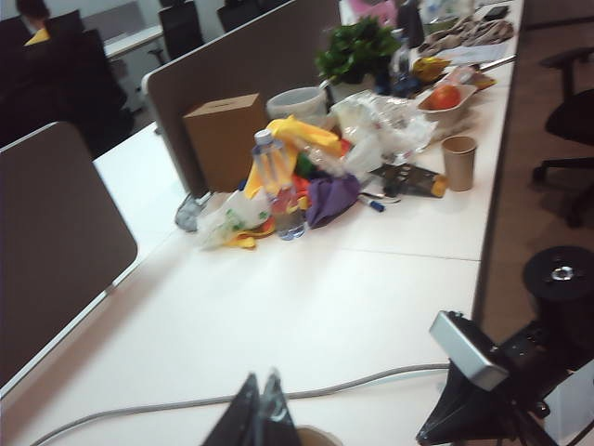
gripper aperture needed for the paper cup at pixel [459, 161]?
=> 6.0 centimeters
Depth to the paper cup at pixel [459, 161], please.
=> 87.6 centimeters
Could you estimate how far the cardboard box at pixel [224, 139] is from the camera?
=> 99.4 centimeters
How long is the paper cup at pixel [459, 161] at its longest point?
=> 12.0 centimeters
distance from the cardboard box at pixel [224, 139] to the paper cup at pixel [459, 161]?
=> 53.0 centimeters
